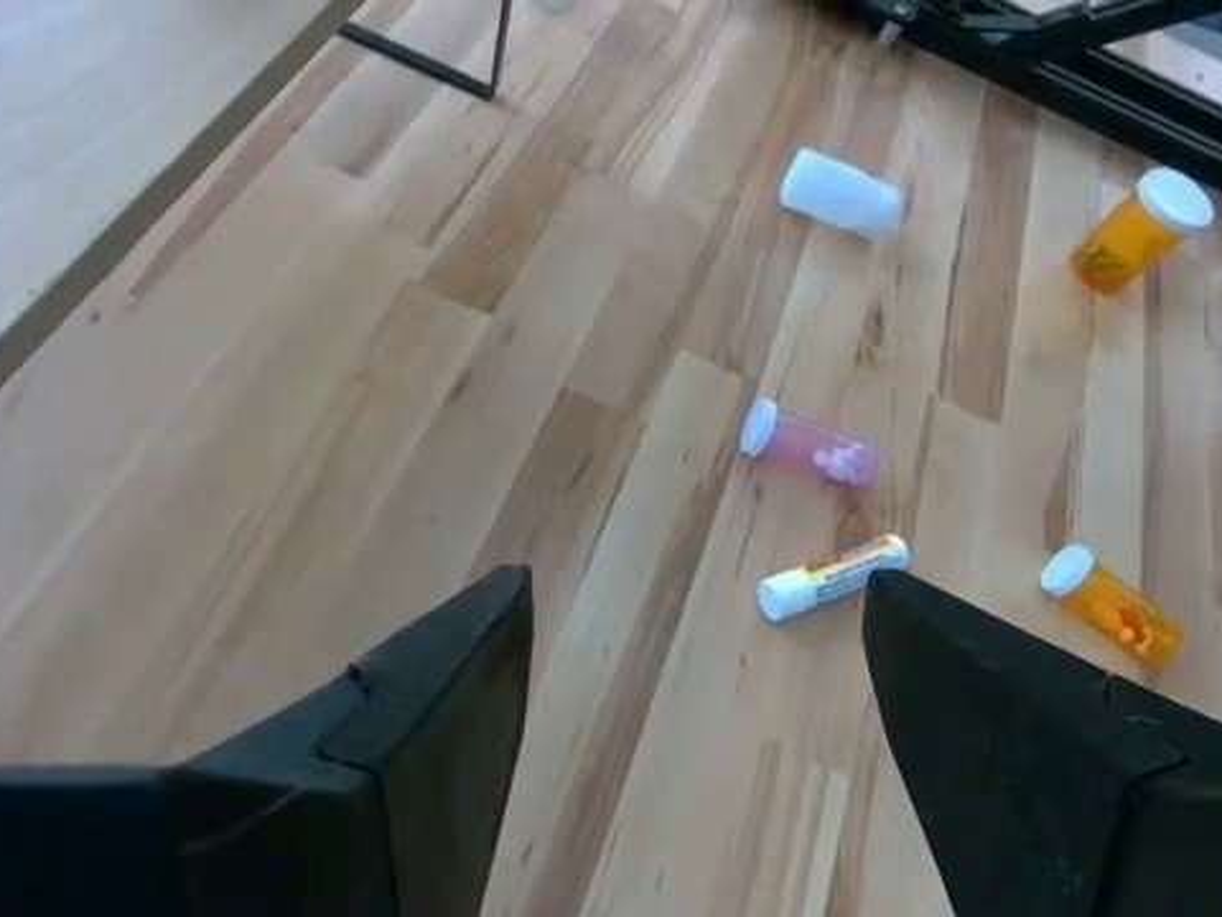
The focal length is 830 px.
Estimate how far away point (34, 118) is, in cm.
20.7
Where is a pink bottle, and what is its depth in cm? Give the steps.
Location: (782, 436)
Edges: (744, 421), (871, 479)
Size in pixels = √((871 − 744)² + (479 − 421)²) = 140 px
Actual size ≈ 6.9 cm
Distance = focal length × actual size / size in pixels = 830 × 6.9 / 140 = 40.9 cm
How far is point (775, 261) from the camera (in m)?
0.457
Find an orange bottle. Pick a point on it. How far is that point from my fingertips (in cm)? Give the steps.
Where the fingertips would meet: at (715, 610), depth ≈ 11.0 cm
Orange bottle: at (1162, 212), depth ≈ 46.3 cm
Forward = object depth − fingertip depth = 46.3 − 11.0 = 35.3 cm
Right of the fingertips ≈ 28.6 cm
Down from the fingertips ≈ -16.2 cm
Total distance = √(forward² + right² + down²) = √(35.3² + 28.6² + (-16.2)²) = 48.2 cm
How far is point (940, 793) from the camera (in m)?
0.086
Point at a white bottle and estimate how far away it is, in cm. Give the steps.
Location: (828, 189)
Edges: (788, 174), (899, 218)
Size in pixels = √((899 − 788)² + (218 − 174)²) = 119 px
Actual size ≈ 6.8 cm
Distance = focal length × actual size / size in pixels = 830 × 6.8 / 119 = 47.4 cm
